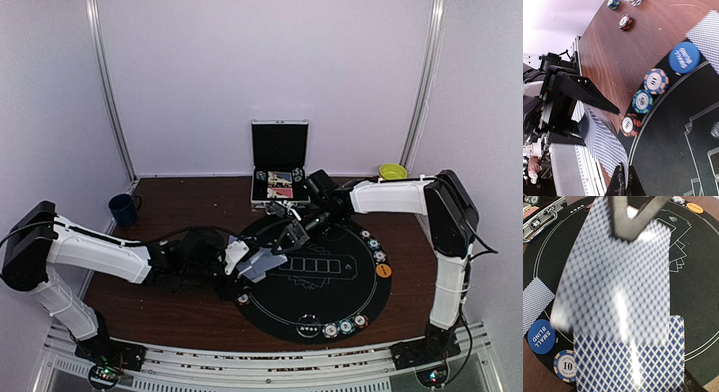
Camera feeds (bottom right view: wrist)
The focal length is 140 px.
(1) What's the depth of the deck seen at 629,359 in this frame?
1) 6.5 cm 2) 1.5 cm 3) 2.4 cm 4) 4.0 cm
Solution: 1
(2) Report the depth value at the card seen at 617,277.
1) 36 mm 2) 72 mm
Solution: 2
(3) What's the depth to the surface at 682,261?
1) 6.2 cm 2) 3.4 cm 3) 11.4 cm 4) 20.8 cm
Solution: 4
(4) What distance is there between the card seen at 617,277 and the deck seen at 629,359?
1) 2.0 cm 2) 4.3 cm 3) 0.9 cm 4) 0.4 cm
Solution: 2
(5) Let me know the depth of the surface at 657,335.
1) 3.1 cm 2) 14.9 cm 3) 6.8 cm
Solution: 3
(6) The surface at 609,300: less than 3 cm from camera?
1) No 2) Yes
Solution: 1
